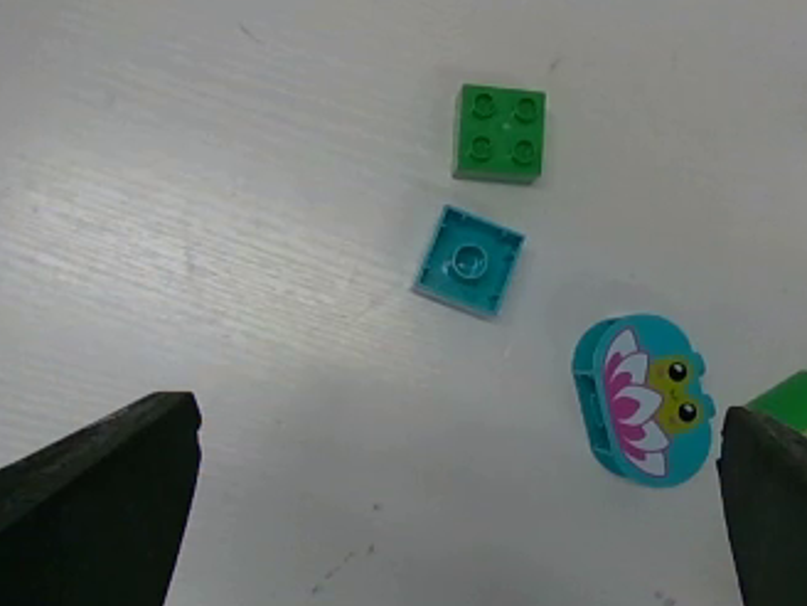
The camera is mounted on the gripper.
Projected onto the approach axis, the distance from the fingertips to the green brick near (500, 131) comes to 0.195 metres.
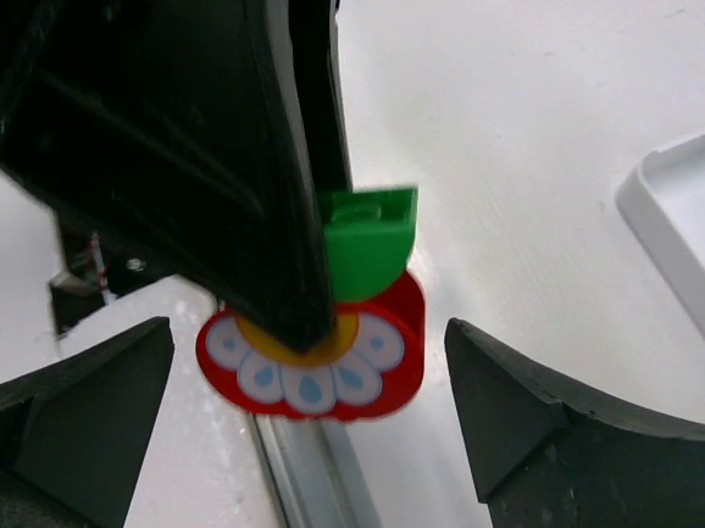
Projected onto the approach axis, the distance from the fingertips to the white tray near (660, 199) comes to 0.179 metres.
